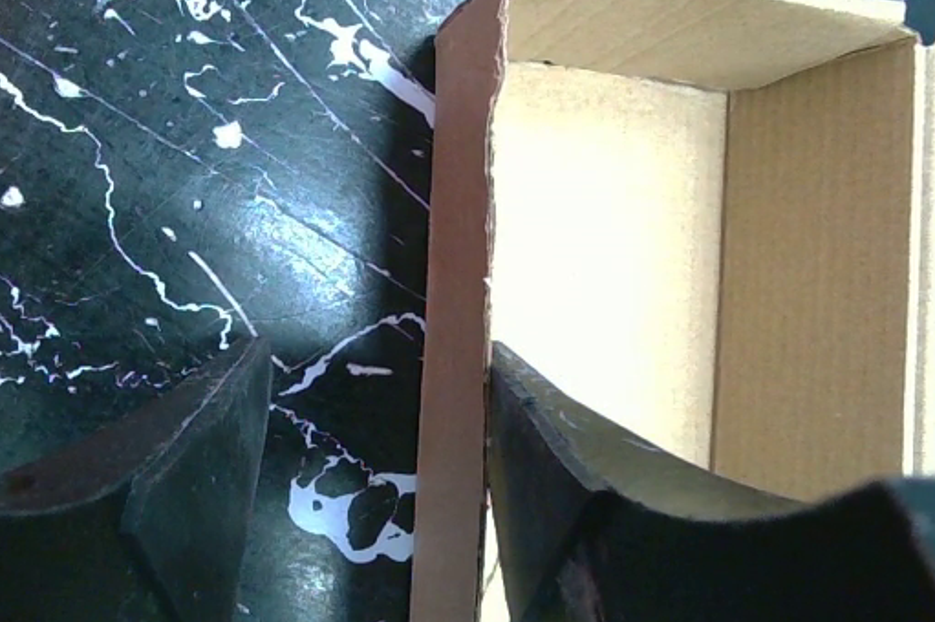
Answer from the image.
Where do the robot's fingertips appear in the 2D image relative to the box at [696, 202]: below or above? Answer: below
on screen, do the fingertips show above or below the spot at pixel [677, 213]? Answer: below
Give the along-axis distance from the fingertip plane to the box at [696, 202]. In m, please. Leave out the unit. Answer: 0.060
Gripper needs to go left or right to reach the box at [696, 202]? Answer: right
